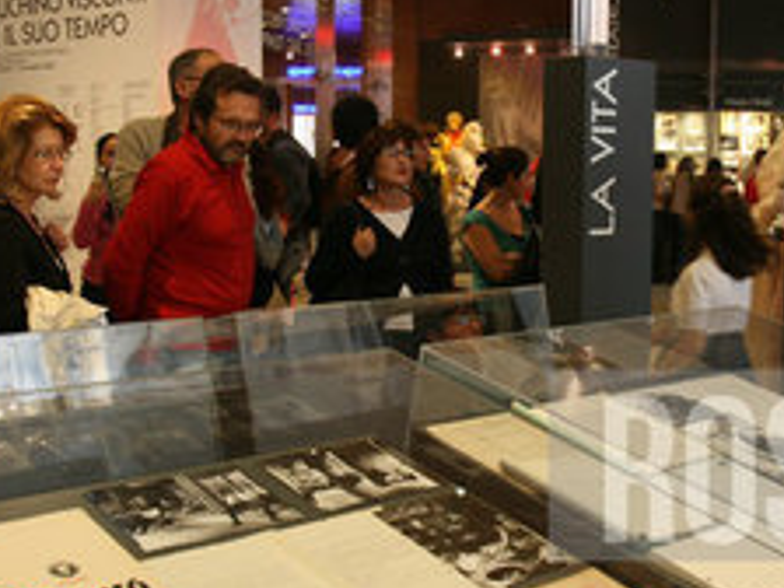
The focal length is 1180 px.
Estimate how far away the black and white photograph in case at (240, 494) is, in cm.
146.5
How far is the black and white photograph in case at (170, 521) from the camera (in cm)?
139.7
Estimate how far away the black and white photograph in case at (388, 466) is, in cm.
160.3
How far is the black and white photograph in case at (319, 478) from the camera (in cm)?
155.4
